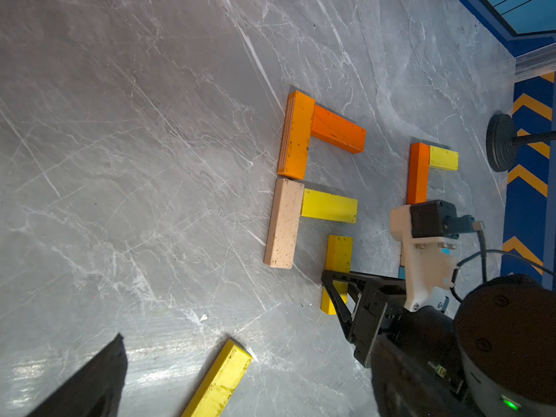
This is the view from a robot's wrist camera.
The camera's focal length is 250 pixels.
Please tell me the depth of the tan plank at x=282, y=223 as seen from the camera. (in cm) -> 27.2 cm
The top orange plank at x=337, y=129 closer than 50 cm to the lens? (Y/N) -> Y
Depth ordering question: the side orange plank at x=295, y=134 in front of the spot at x=450, y=70 relative to the camera? (Y/N) -> Y
what depth is the spot at x=58, y=415 at
(in cm) -> 5.4 cm
